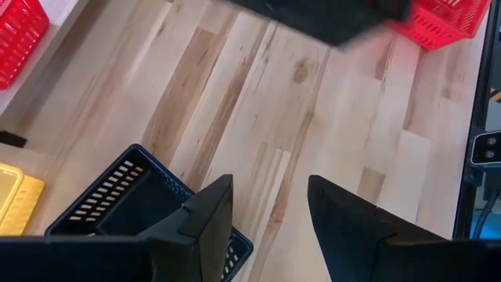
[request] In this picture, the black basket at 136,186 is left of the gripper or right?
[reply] left
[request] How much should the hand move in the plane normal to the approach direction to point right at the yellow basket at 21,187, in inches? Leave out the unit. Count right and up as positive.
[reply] -8.9, -2.5
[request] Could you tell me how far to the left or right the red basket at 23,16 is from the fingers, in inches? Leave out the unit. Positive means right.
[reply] -8.9
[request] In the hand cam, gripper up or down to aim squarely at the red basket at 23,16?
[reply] up
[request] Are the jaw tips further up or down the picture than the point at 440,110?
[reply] down
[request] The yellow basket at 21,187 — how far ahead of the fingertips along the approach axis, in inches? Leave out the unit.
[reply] 4.3
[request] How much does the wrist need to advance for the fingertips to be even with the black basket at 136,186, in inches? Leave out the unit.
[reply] 6.3
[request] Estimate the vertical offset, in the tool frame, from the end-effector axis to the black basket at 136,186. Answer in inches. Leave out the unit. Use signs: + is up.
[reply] -3.6
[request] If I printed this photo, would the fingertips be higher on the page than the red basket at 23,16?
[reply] no
